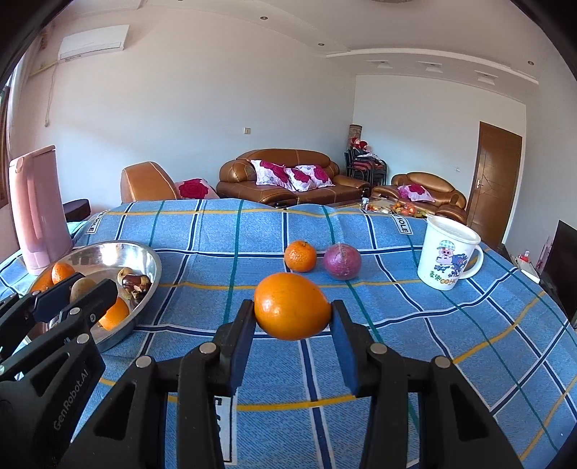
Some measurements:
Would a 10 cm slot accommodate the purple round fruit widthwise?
Yep.
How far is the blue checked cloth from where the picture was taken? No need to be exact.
Around 22 cm.
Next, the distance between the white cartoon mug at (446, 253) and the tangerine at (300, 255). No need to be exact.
Around 22 cm.
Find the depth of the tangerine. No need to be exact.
Around 30 cm.
